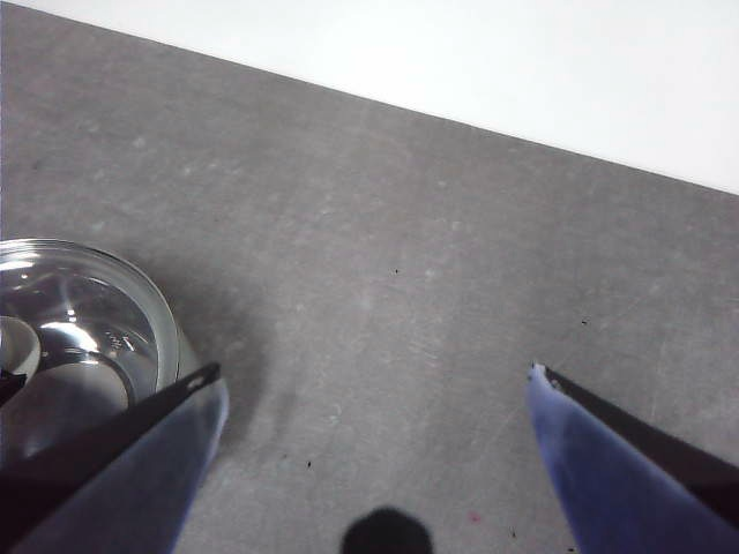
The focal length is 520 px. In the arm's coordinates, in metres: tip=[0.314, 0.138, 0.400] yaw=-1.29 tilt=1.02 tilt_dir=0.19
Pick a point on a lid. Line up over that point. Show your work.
Lid: pixel (80, 336)
Going straight down, the gripper lands: below the picture
Error right in the picture ~ -0.221 m
Error up in the picture ~ 0.177 m
Picture right, in the arm's axes = (cos(yaw), sin(yaw)) = (cos(-1.29), sin(-1.29)) = (0.277, -0.961)
Picture up, in the arm's axes = (-sin(yaw), cos(yaw)) = (0.961, 0.277)
Move = error right * picture right + error up * picture up = -0.221 * (0.277, -0.961) + 0.177 * (0.961, 0.277) = (0.109, 0.261) m
New position = tip + move = (0.314, 0.138) + (0.109, 0.261) = (0.423, 0.399) m
Distance to move = sqrt(0.109**2 + 0.261**2) = 0.283 m
Lined up before moving (within 0.02 m)? 0.283 >= 0.02, so no
